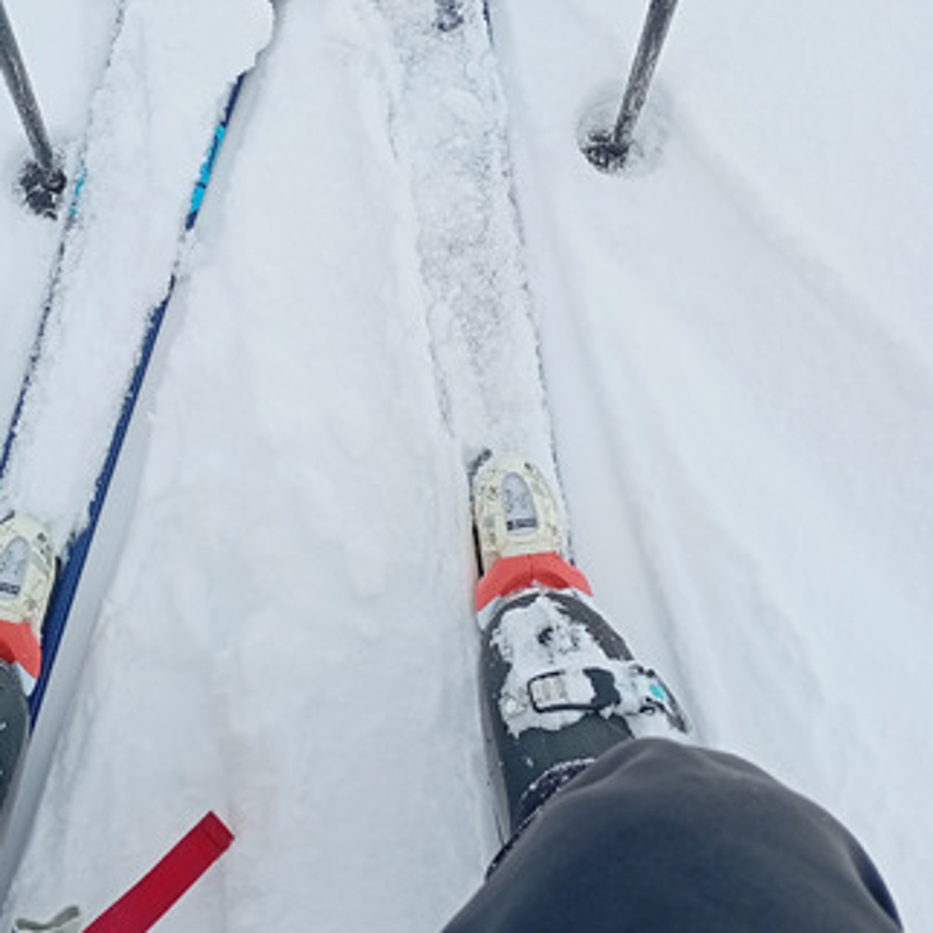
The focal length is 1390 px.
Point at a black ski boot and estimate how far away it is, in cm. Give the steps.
Position in the image: (549, 650)
Endpoints: (508, 459), (572, 775)
Size in pixels = √((572 - 508)² + (775 - 459)²) = 322 px
True size ≈ 22.3 cm
Distance from the camera = focal length · true size / size in pixels = 1390 · 22.3 / 322 = 96.3 cm
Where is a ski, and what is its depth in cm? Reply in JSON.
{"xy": [128, 218], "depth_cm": 117.8}
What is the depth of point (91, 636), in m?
1.065
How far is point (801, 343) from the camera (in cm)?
109.3
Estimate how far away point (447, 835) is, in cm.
97.8
